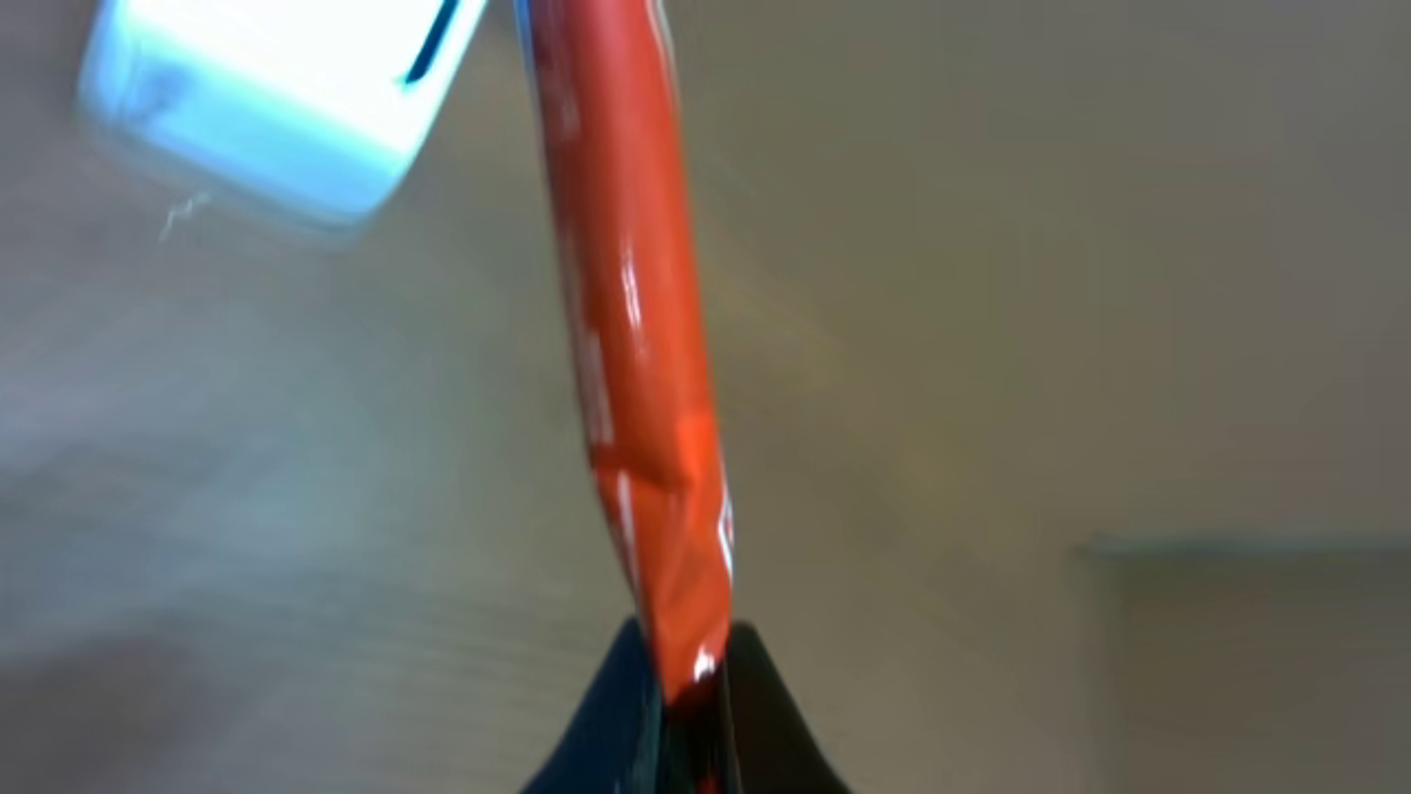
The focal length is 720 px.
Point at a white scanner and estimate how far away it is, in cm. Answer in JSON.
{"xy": [265, 100], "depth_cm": 21.9}
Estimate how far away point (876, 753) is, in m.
0.446
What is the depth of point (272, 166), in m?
0.246
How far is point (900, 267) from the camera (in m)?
0.444
